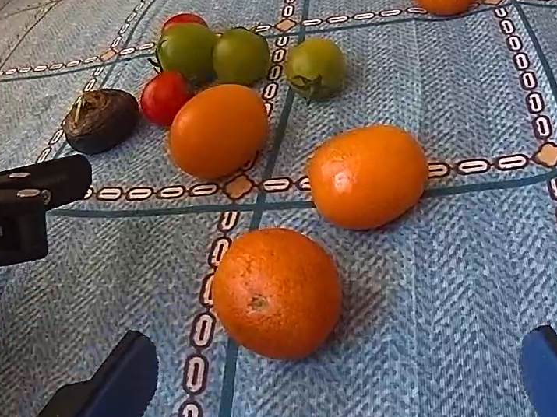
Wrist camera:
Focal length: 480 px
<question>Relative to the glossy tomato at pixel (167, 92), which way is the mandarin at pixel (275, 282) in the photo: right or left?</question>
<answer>right</answer>
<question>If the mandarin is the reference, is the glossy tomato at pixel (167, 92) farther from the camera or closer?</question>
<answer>farther</answer>
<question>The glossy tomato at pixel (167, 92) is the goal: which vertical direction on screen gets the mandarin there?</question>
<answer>up</answer>
